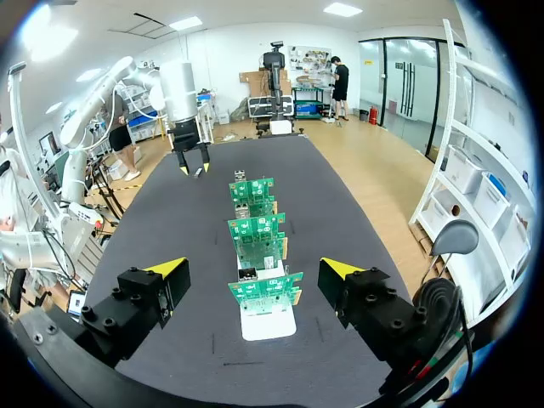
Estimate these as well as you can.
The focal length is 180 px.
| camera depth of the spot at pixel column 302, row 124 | 10.8 feet |
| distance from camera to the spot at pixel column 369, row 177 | 5.7 feet |
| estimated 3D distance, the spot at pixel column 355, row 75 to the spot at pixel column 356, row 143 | 8.2 feet |
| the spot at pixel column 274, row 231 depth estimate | 0.7 feet |
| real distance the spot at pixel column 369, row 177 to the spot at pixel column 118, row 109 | 10.3 feet |
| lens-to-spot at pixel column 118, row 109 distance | 5.0 feet |
